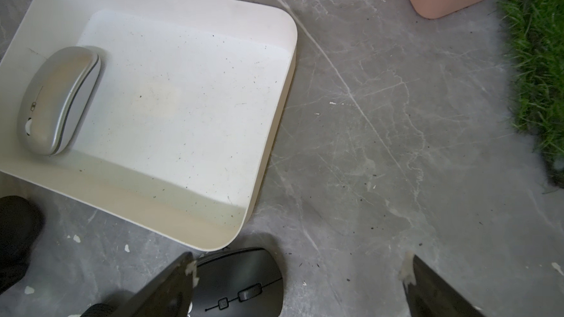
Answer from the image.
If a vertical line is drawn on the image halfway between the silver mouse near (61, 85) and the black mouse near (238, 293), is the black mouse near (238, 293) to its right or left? right
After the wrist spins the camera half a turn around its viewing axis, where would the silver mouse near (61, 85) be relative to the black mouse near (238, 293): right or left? right
